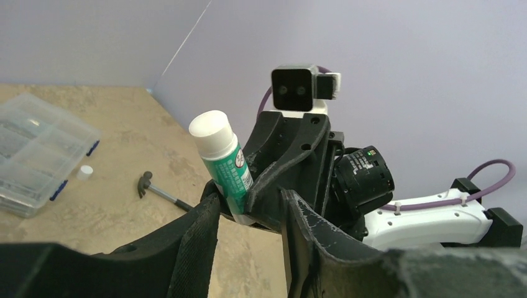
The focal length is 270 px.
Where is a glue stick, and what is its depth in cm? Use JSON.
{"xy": [216, 142], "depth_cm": 11.7}
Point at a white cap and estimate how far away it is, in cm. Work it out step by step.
Location: (209, 127)
Edge pixels: (203, 114), (223, 155)
Size in the image = sqrt((223 - 203)^2 + (155 - 114)^2) = 46 px
Real size ≈ 2.1 cm
Depth = focal length * real size / size in the image = 270 * 2.1 / 46 = 12.3 cm
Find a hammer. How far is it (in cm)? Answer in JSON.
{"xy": [145, 184], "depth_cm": 54.1}
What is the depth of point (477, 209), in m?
0.352
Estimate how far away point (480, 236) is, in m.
0.358
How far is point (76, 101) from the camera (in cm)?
59.2
